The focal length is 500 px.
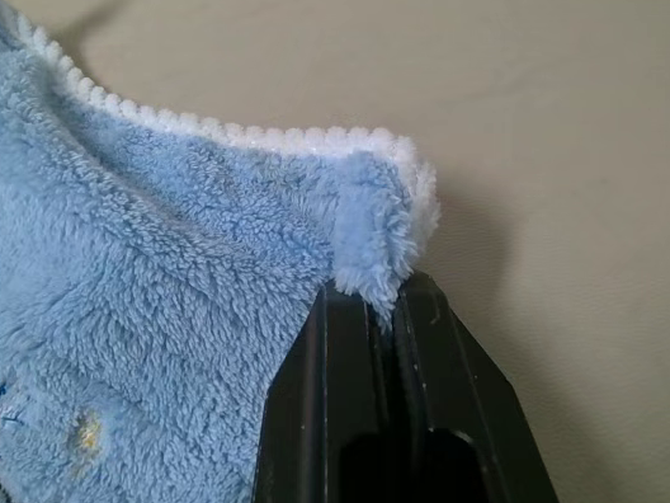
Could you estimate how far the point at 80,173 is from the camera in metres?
0.107

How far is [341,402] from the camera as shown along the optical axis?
6.3cm

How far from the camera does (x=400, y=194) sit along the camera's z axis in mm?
88

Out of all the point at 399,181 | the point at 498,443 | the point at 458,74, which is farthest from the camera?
the point at 458,74

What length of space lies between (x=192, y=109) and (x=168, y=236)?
40 millimetres

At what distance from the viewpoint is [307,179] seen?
0.103 meters

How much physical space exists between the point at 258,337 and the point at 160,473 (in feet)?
0.090

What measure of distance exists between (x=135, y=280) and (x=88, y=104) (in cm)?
6.2

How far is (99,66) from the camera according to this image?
14.0 cm

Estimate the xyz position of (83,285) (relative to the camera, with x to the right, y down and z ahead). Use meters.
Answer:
(-0.049, 0.007, 0.095)

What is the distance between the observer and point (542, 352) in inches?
3.70

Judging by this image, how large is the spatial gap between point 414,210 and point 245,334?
3.8cm

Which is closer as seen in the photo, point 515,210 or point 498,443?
point 498,443

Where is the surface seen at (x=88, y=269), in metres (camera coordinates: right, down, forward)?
(-0.048, 0.004, 0.096)

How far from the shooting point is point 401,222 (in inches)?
3.34

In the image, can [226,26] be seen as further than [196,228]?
Yes

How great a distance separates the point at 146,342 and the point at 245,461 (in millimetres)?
29

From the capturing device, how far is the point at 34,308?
9.5cm

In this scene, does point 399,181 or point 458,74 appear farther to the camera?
point 458,74

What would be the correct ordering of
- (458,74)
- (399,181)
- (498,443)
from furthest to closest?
(458,74) → (399,181) → (498,443)

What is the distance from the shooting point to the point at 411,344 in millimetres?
70

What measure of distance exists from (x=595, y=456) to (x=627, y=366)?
0.69 inches

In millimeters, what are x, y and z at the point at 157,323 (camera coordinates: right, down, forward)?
(-33, 13, 92)
